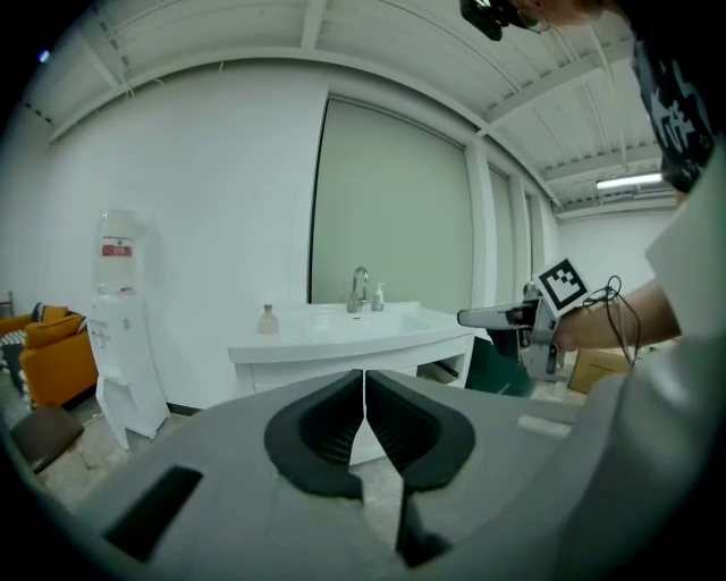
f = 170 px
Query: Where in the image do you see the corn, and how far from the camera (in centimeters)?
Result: not in this picture
Query: Depth of pixel (492, 368) from the viewer?
Result: 82.0 cm
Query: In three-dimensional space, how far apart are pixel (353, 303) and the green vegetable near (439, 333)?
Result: no green vegetable in this image
